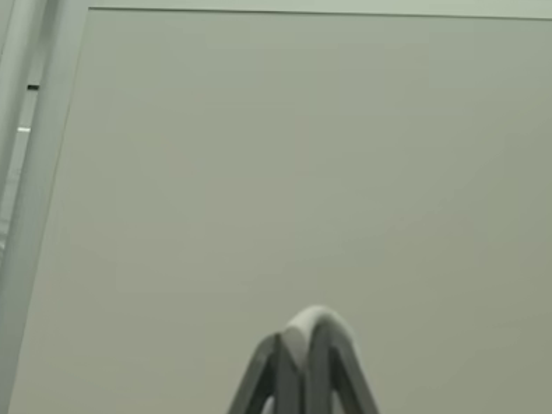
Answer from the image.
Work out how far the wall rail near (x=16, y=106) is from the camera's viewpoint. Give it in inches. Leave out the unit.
21
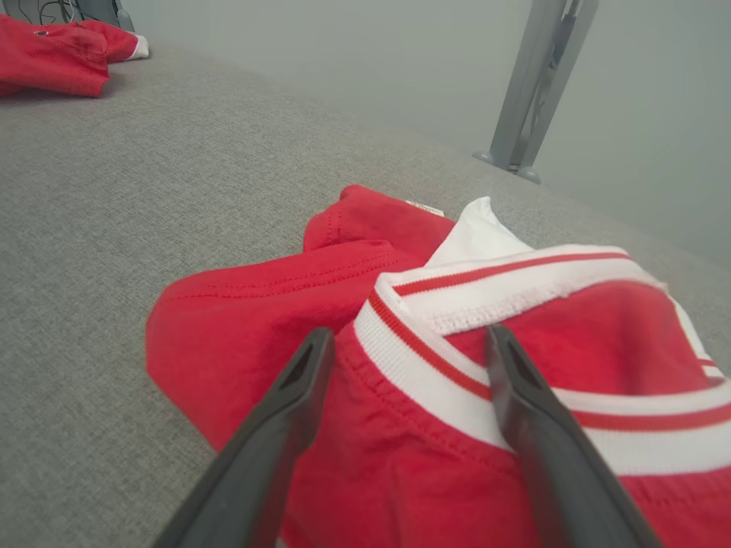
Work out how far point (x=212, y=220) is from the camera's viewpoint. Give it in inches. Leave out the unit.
8
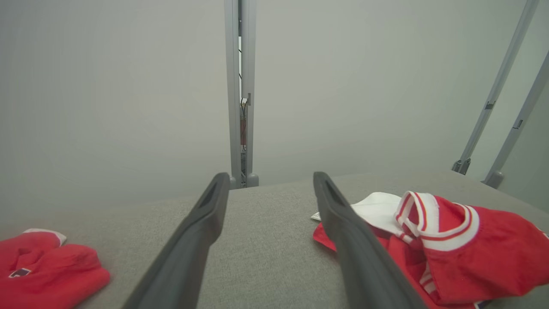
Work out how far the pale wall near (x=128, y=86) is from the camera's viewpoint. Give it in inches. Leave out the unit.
19
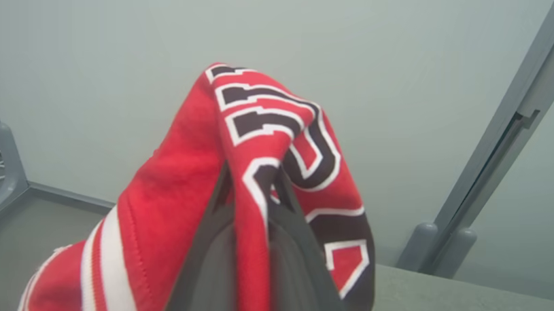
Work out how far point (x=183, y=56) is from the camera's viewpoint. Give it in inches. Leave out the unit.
22
